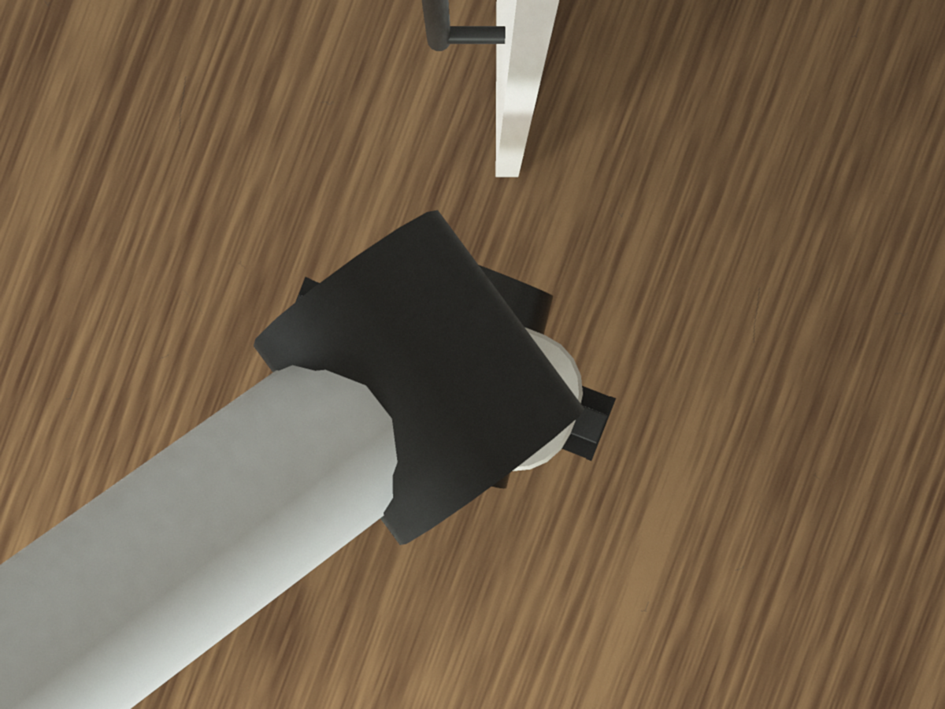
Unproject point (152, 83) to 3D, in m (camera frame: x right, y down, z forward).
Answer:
(-0.201, -0.170, 1.007)

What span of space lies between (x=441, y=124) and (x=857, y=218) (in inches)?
10.54

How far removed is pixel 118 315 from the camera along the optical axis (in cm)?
100.5

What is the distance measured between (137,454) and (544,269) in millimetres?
280

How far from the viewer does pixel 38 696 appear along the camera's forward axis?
402mm

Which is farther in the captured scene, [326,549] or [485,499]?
[485,499]

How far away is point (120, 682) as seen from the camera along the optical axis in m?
0.41

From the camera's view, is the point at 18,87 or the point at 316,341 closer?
the point at 316,341

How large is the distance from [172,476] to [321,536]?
4.4 centimetres

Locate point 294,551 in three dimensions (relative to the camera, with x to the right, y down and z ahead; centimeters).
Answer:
(-4.8, 5.3, 43.2)

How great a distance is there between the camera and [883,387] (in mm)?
1004

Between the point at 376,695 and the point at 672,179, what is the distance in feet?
1.22

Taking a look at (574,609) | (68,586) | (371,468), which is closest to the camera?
(68,586)

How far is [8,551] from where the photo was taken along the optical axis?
3.291 feet

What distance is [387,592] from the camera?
39.48 inches

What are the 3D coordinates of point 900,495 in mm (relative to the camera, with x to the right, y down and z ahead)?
(268, 89, 1003)

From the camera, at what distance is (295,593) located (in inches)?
39.48

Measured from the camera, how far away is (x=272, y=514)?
0.42m

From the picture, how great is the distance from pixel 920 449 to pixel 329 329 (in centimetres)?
65.3

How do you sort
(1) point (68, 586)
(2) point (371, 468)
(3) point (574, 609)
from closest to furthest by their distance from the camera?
1. (1) point (68, 586)
2. (2) point (371, 468)
3. (3) point (574, 609)

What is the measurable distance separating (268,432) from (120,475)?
0.60m

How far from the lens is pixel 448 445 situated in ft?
1.43
